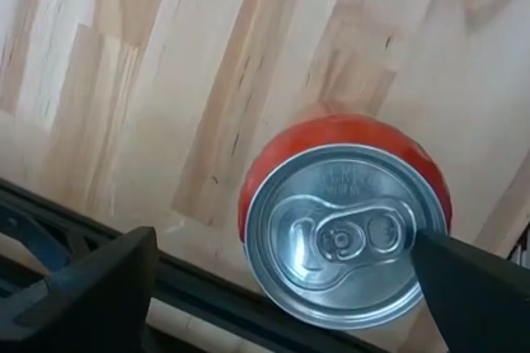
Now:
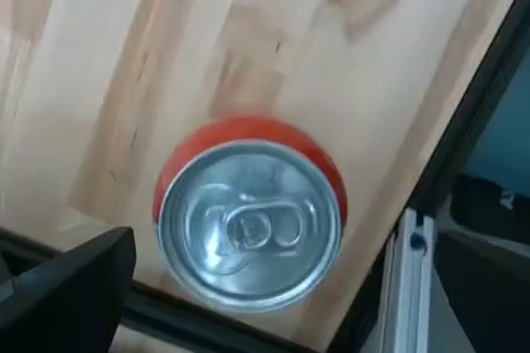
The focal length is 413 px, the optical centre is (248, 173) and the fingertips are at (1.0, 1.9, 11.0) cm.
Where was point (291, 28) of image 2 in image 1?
[403, 21]
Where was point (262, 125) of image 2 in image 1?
[356, 127]
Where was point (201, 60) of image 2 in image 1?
[304, 61]
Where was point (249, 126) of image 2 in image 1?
[342, 128]
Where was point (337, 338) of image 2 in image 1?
out of view
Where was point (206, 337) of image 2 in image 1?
[306, 345]
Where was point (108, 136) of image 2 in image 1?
[210, 142]
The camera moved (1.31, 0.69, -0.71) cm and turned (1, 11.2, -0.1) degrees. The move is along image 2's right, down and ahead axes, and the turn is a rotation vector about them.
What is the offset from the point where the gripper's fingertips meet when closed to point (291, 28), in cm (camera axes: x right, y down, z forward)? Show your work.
Same point in image 1: (403, 21)
Lens distortion: small
Corrected for the turn = (403, 21) rotated by (-1, -11.2, 0.1) degrees = (316, 37)
Shift in x = 316 - 291 = 25 px
Pixels from centre = 316 - 248 = 68 px
Depth = (focal length * move right - pixels from centre * move ahead) / shift = (413 * 1.31 - 68 * (-0.71)) / 25 = (541.03 - (-48.28)) / 25 = 589.31 / 25 = 23.6 cm
Right of the camera = (x - centre x) * depth / focal length = (291 - 248) * 23.6 / 413 = 2.5 cm
Down from the camera = (y - centre y) * depth / focal length = (28 - 173) * 23.6 / 413 = -8.3 cm
Offset = (right, down, depth) - fingertips = (2.5, -8.3, 23.6) - (1.0, 1.9, 11.0) = (1.5, -10.2, 12.6) cm
Would the fingertips close on that exact spot? no
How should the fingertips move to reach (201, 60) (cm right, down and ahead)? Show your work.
Same point in image 1: (304, 61)
Lens distortion: small
Corrected for the turn = (304, 61) rotated by (-1, -11.2, 0.1) degrees = (223, 70)
Shift in x = 223 - 201 = 22 px
Pixels from centre = 223 - 248 = -25 px
Depth = (focal length * move right - pixels from centre * move ahead) / shift = (413 * 1.31 - (-25) * (-0.71)) / 22 = (541.03 - 17.75) / 22 = 523.28 / 22 = 23.8 cm
Right of the camera = (x - centre x) * depth / focal length = (201 - 248) * 23.8 / 413 = -2.7 cm
Down from the camera = (y - centre y) * depth / focal length = (60 - 173) * 23.8 / 413 = -6.5 cm
Offset = (right, down, depth) - fingertips = (-2.7, -6.5, 23.8) - (1.0, 1.9, 11.0) = (-3.7, -8.4, 12.8) cm
Would the fingertips close on that exact spot? no
